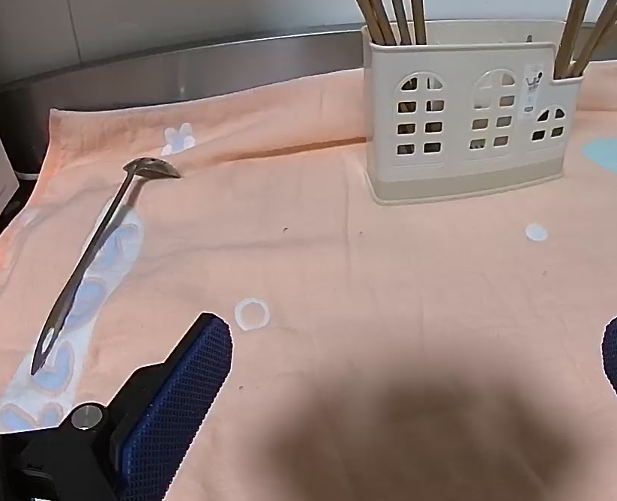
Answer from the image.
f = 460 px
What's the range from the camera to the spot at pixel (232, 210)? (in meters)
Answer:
Approx. 0.410 m.
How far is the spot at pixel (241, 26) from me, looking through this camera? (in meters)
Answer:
Approx. 0.444 m.
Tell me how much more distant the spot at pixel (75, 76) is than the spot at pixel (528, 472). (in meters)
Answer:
Approx. 0.234 m.
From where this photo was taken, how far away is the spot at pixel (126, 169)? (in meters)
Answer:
Approx. 0.420 m.
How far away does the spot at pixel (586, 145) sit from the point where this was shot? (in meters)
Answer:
Approx. 0.434 m.
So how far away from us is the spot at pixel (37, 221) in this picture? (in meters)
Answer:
Approx. 0.401 m.
